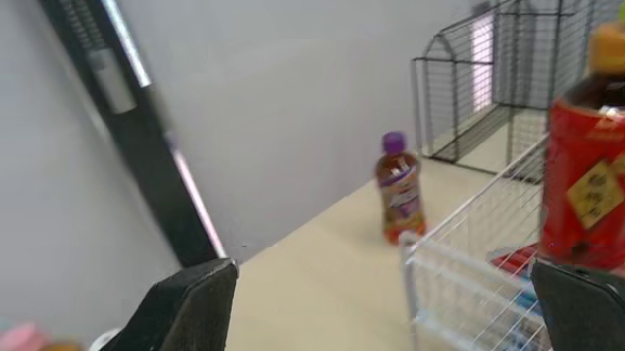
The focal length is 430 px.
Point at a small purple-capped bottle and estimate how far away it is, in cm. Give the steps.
Position in the image: (400, 186)
Edge pixels: (380, 189), (419, 185)
Apparent size = √((419 − 380)² + (189 − 185)²) = 39 px
Actual size ≈ 5.1 cm
Distance from the camera = focal length × actual size ÷ apparent size = 430 × 5.1 ÷ 39 = 56.2 cm
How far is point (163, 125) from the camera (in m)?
0.644
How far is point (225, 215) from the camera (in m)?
0.791
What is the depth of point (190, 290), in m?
0.075
